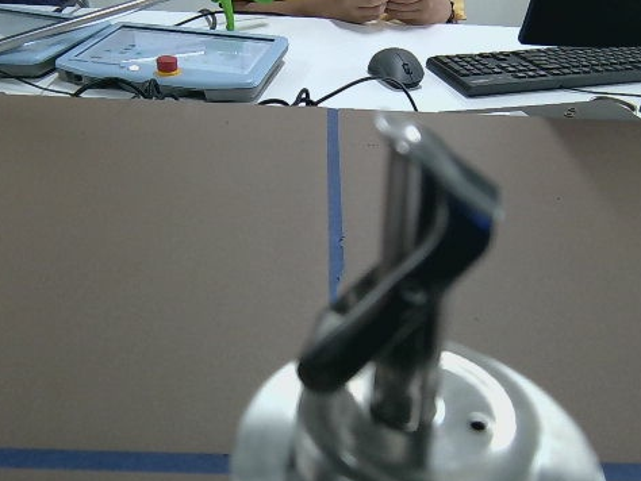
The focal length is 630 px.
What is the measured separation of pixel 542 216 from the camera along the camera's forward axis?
1.509 feet

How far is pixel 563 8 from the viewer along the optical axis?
2.165ft

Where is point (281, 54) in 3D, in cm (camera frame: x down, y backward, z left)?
(-28.3, -94.8, 5.9)

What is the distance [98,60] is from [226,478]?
2.514 ft

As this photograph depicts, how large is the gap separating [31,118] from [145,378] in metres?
0.342

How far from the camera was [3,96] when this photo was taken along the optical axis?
58.4cm

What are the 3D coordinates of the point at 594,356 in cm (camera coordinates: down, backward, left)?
(6.3, -34.2, -14.9)

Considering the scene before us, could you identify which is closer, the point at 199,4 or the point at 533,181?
the point at 533,181

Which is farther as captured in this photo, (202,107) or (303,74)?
(303,74)

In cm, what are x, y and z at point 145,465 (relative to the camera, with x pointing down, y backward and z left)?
(9.8, -27.1, 7.6)

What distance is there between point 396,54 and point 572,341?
0.697m

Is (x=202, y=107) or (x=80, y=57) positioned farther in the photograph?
(x=80, y=57)

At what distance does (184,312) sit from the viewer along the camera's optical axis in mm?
353

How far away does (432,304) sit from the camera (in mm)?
174

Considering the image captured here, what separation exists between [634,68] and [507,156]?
61.0 cm

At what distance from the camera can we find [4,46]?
87.6cm

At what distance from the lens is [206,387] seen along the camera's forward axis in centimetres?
30.9

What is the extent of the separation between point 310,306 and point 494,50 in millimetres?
885

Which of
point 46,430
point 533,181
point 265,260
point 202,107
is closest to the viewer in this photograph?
point 46,430

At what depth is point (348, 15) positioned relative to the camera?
118.4 centimetres

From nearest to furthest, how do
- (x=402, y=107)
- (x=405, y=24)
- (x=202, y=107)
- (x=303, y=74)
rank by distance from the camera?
(x=202, y=107), (x=402, y=107), (x=303, y=74), (x=405, y=24)

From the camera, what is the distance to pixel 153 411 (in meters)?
0.295
